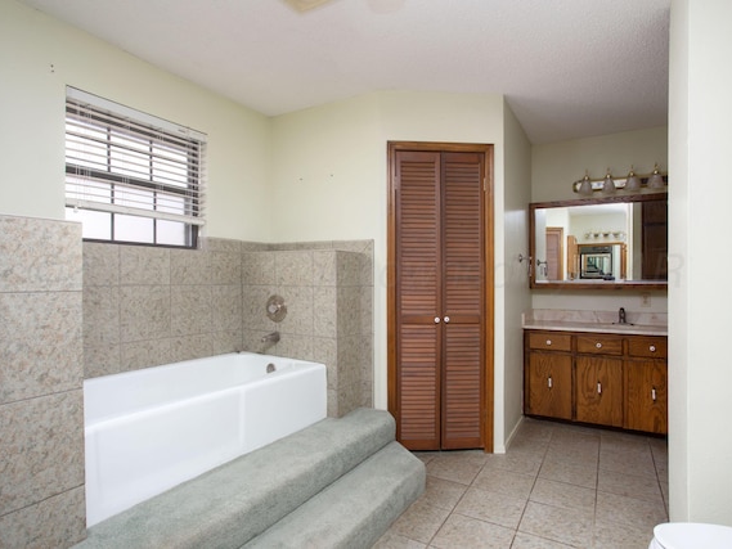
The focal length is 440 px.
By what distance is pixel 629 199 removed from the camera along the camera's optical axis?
3846 millimetres

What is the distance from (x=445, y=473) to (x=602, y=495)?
0.88 meters

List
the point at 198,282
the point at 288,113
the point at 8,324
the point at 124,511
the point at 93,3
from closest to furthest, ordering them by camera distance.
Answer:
the point at 8,324, the point at 124,511, the point at 93,3, the point at 198,282, the point at 288,113

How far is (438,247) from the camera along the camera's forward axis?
3.08 meters

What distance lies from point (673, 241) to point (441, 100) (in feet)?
5.63

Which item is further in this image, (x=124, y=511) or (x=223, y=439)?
(x=223, y=439)

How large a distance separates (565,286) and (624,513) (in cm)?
211

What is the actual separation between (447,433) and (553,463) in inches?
28.0

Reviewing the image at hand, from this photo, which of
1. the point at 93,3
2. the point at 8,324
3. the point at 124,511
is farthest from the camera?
the point at 93,3

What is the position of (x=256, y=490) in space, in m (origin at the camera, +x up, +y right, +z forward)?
(-0.89, -0.45, 1.81)

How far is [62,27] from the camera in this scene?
7.11ft

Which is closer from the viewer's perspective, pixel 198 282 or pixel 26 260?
pixel 26 260

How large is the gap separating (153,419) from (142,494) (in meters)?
0.28

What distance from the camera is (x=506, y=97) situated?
3157 mm

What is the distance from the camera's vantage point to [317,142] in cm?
329

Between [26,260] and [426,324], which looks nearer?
[26,260]

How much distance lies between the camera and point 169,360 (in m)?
2.70

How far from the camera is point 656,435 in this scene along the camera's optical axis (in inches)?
136

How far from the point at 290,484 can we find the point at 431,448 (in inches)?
56.7

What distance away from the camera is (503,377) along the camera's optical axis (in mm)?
3147

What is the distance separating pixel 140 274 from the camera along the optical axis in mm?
2528

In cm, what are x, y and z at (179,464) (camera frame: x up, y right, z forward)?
(-82, -80, 187)

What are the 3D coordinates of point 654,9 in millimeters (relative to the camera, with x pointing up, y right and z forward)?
(1263, 1371, 2141)
